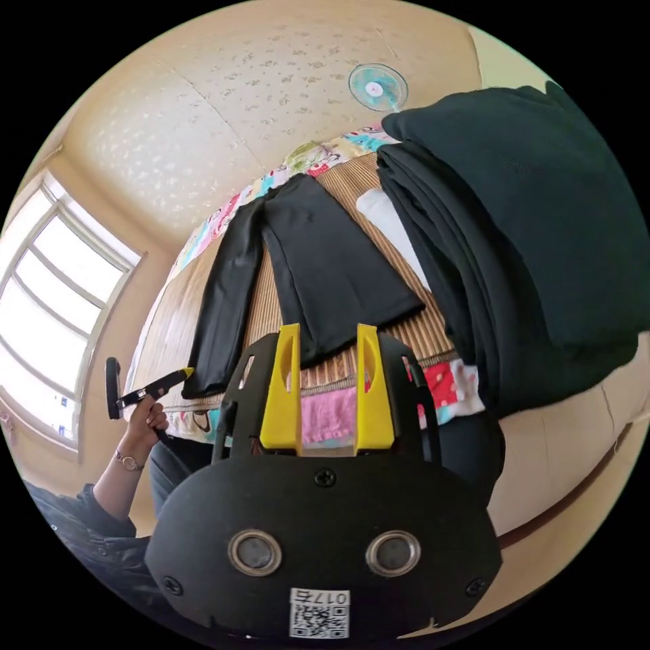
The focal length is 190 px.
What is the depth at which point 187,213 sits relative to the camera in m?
1.133

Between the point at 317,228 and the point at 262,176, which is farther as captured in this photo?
the point at 262,176

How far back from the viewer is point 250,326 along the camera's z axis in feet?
1.119

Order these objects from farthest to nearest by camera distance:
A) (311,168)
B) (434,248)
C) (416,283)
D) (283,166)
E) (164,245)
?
(164,245) > (283,166) > (311,168) > (416,283) > (434,248)

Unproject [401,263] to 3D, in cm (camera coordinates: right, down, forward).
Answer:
(11.0, -9.9, 25.1)

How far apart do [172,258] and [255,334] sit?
191.1 cm

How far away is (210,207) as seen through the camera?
114.2cm

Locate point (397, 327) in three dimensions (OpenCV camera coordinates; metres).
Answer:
(0.087, -0.005, 0.218)

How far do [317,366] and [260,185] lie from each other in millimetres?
1213

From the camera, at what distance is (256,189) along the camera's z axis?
892 millimetres

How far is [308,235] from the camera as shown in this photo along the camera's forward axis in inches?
13.94

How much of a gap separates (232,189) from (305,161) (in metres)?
0.687

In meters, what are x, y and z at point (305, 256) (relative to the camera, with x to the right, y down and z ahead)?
(-0.036, -0.138, 0.331)

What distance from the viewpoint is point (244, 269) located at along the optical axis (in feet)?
1.353

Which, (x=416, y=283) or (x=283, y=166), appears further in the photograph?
(x=283, y=166)

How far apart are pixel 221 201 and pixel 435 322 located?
162.8cm

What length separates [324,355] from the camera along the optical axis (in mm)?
246

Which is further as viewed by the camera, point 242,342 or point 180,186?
point 180,186

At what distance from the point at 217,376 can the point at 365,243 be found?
1.163 ft

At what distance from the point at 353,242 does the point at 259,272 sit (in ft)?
0.735

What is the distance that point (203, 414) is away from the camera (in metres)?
0.318

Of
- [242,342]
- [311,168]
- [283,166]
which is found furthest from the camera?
[283,166]

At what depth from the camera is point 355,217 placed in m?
0.339
